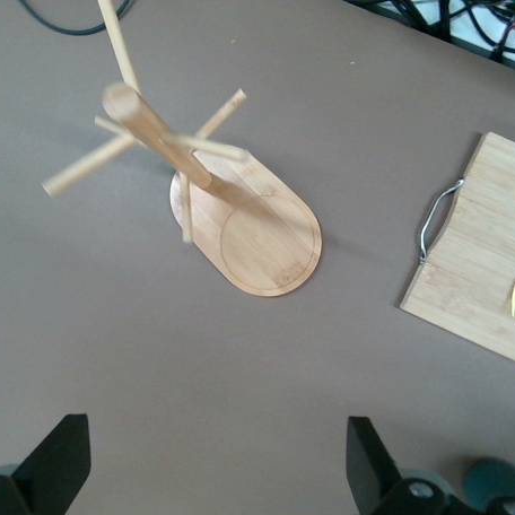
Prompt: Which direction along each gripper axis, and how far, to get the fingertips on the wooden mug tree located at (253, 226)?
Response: Right: 0.8 in; up: 3.5 in; forward: 16.0 in.

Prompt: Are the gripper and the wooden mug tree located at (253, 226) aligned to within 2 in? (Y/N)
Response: N.

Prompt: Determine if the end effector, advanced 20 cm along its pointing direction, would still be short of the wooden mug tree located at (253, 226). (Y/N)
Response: Y.

